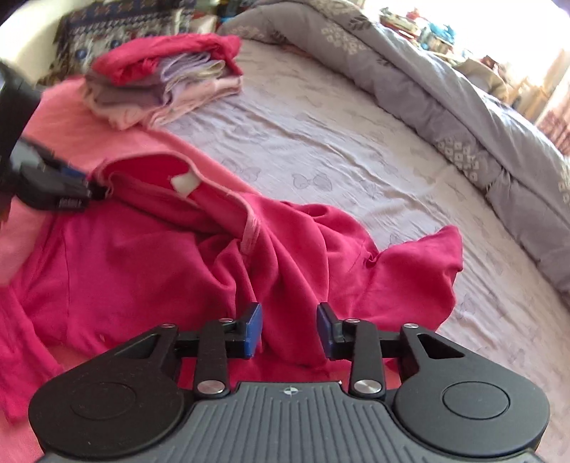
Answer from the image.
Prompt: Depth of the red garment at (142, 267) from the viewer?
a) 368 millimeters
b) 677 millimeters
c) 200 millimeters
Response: c

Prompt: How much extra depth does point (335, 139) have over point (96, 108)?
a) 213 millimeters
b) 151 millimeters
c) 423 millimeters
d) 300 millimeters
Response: b

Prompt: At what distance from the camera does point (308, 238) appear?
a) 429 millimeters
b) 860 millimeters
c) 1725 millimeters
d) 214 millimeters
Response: d

